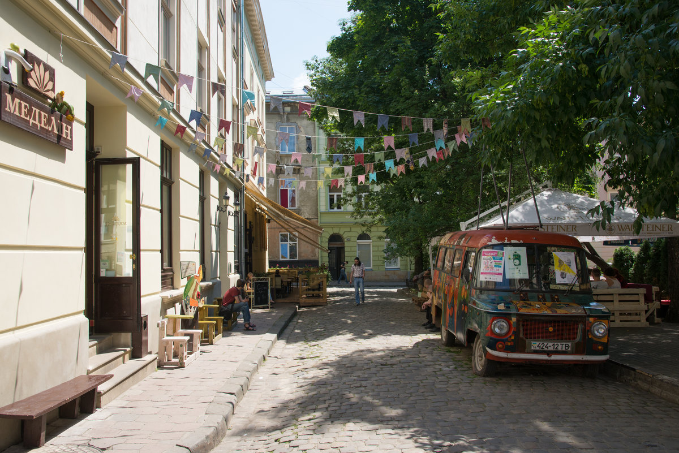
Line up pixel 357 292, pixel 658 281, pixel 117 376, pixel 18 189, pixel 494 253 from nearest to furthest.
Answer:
pixel 18 189 < pixel 117 376 < pixel 494 253 < pixel 658 281 < pixel 357 292

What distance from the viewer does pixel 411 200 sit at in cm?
2058

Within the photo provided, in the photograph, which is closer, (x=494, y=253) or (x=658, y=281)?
(x=494, y=253)

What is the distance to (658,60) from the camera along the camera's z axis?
5215 millimetres

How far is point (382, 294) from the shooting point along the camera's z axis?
23.9 metres

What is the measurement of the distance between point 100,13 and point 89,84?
3.24 feet

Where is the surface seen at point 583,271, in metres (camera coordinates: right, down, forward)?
(3.56, 0.65, 7.45)

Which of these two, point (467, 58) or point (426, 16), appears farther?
point (426, 16)

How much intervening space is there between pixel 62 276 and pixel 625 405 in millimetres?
6414

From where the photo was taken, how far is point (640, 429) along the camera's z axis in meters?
4.96

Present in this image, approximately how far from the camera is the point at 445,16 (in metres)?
15.5

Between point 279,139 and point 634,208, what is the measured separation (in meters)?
7.69

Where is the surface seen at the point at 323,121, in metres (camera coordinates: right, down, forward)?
(-0.69, -4.51, 21.95)

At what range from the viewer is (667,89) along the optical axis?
541 centimetres

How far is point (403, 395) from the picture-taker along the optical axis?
6.30m

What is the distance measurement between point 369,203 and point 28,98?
67.8 feet

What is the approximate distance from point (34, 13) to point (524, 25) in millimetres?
8541

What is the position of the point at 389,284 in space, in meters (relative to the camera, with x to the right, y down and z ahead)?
(3.32, 3.87, 34.19)

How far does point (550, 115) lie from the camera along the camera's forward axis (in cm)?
648

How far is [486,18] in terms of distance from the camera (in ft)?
35.0

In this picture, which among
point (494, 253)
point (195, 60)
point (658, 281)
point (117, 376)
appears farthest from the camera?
point (658, 281)

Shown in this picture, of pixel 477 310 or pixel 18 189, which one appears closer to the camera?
pixel 18 189

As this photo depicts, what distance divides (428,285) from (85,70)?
9.63m
